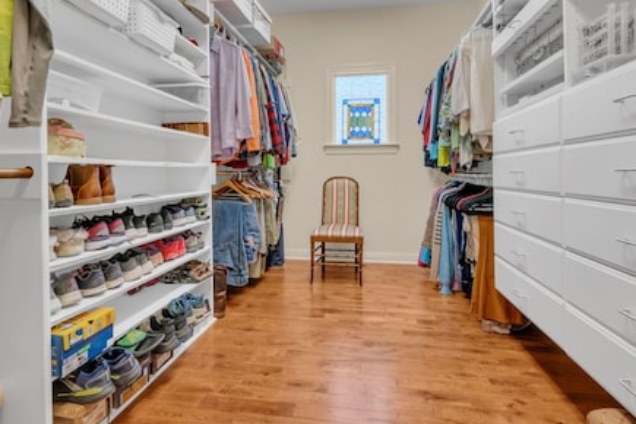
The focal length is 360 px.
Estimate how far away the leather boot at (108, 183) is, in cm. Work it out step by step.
Opposite edges: (104, 165), (109, 202)
Actual size across the line of sight: about 14.9 cm
Size in the image = sqrt((109 - 104)^2 + (202 - 165)^2) = 37 px
Depth = focal length * actual size / size in the image = 360 * 14.9 / 37 = 145.0 cm
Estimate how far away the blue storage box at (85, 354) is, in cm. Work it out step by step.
Opposite edges: (51, 350), (112, 337)
Actual size across the line of sight: about 19.5 cm
Size in the image = sqrt((112 - 51)^2 + (350 - 337)^2) = 62 px
Depth = focal length * actual size / size in the image = 360 * 19.5 / 62 = 113.2 cm
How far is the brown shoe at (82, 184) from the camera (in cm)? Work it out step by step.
Opposite edges: (84, 164), (84, 204)
Actual size across the line of sight: about 14.7 cm
Size in the image = 204 - 164 = 40 px
Depth = focal length * actual size / size in the image = 360 * 14.7 / 40 = 132.3 cm
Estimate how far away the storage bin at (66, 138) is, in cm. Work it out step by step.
Opposite edges: (64, 119), (64, 156)
Actual size across the line of sight: about 12.3 cm
Size in the image = 156 - 119 = 37 px
Depth = focal length * actual size / size in the image = 360 * 12.3 / 37 = 119.7 cm
